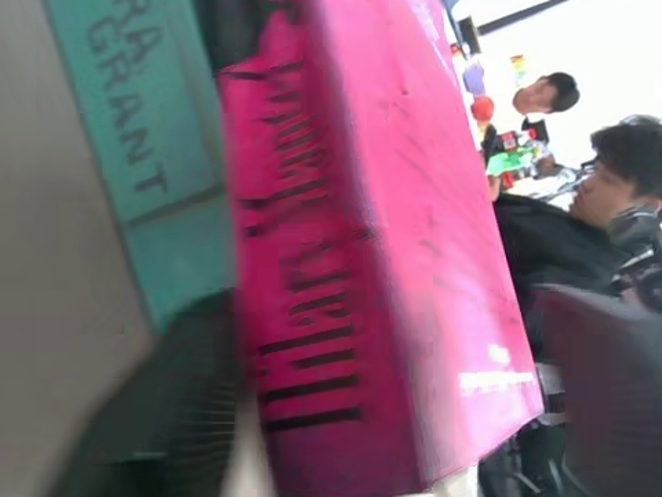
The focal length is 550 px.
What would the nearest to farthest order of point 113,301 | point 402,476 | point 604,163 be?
1. point 402,476
2. point 113,301
3. point 604,163

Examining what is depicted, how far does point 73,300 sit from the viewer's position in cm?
10.2

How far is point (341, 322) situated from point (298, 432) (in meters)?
0.019

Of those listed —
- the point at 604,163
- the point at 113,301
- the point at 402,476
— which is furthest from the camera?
the point at 604,163

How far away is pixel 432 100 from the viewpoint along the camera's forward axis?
0.160 metres

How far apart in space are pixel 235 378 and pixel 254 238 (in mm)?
25

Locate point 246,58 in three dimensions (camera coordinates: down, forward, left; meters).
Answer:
(-0.036, 0.105, 0.016)

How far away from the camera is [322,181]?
0.095m

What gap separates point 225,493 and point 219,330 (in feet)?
0.081

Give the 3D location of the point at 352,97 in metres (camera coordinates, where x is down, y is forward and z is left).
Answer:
(-0.027, 0.099, -0.004)

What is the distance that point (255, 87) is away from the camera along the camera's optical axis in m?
0.103

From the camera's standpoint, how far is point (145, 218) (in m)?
0.119

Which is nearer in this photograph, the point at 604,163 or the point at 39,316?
the point at 39,316

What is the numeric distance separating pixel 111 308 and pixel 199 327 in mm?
33

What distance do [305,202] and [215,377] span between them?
0.112ft

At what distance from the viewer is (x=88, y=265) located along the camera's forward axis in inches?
4.21

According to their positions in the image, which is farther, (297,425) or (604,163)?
(604,163)

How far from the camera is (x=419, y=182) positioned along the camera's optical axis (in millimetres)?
120

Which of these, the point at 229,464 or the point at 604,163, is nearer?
the point at 229,464

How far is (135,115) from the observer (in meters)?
0.118

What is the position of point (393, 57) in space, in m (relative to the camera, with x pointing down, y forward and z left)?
(-0.046, 0.133, -0.015)

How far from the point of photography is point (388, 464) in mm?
80

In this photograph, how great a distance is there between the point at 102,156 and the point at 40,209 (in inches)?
0.89
